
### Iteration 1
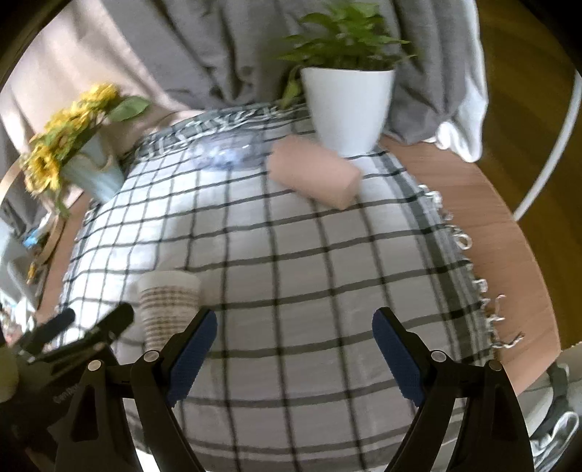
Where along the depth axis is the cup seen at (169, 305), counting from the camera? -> 18.1 cm, roughly.

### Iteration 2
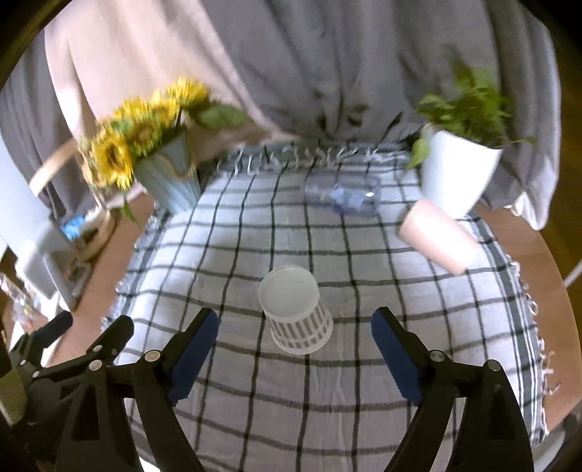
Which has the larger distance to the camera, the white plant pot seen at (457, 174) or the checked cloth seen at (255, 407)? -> It's the white plant pot.
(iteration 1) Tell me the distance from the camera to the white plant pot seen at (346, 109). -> Its depth is about 26.9 cm.
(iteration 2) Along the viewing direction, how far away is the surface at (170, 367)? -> Depth: 6.4 cm.
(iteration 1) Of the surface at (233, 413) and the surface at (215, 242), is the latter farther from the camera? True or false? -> True
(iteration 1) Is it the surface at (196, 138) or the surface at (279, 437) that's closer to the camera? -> The surface at (279, 437) is closer.
